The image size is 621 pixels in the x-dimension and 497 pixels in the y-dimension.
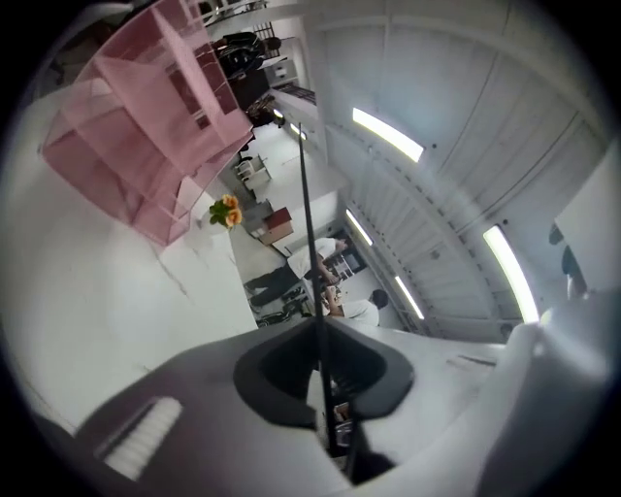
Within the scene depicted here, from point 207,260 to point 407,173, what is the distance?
260.1 centimetres

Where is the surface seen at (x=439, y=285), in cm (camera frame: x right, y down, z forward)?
(246.4, 76.2, 233.3)

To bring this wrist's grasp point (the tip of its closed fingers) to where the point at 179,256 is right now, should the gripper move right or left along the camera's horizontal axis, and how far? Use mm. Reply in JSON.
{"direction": "left", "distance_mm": 329}

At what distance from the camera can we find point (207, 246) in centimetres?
40.9

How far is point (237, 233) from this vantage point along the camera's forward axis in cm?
253.3

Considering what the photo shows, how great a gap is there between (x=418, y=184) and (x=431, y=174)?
0.30 meters

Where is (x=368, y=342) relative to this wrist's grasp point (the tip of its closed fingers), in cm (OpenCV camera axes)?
(2.2, 0.0, -3.9)

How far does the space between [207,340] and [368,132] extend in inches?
122.54

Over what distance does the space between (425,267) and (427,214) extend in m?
1.38

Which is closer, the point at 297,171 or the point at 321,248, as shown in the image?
the point at 321,248

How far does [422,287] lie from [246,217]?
4430mm

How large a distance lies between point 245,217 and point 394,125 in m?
3.37

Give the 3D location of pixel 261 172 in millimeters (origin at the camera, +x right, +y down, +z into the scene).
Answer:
(-1457, -2089, 3700)

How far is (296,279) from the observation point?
1.72 metres

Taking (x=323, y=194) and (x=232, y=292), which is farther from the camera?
(x=323, y=194)

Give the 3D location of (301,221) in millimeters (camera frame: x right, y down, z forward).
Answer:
(-360, -727, 4127)

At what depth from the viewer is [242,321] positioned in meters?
0.39

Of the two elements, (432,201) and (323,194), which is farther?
(323,194)

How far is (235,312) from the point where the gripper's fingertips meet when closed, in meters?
0.39

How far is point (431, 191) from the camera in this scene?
5.461 feet

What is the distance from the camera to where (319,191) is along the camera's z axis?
3644 mm

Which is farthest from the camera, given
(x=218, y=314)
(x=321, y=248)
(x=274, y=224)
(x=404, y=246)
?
(x=274, y=224)

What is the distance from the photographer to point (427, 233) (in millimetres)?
2137

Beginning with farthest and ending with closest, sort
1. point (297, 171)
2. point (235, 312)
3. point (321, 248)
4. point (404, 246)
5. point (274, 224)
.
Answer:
point (297, 171) > point (274, 224) > point (404, 246) > point (321, 248) > point (235, 312)

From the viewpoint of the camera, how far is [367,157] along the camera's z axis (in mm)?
2251

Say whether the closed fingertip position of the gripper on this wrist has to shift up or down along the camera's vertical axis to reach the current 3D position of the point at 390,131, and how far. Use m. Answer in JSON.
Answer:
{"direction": "up", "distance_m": 1.374}

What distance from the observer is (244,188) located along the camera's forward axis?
11.301 ft
